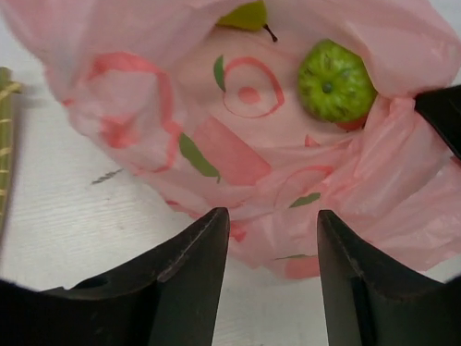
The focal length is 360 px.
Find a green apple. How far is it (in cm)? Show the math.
Position in the image: (335, 81)
Endpoints: (300, 65), (371, 106)
Apparent size = sqrt((371 - 300)^2 + (106 - 65)^2) = 82 px
Physical size: about 7.2 cm
Depth = focal length * physical size / apparent size = 360 * 7.2 / 82 = 31.6 cm
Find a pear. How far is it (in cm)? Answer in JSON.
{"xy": [245, 15], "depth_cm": 33.0}
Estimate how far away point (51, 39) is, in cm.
17.3
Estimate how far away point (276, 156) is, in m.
0.33
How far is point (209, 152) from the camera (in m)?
0.30
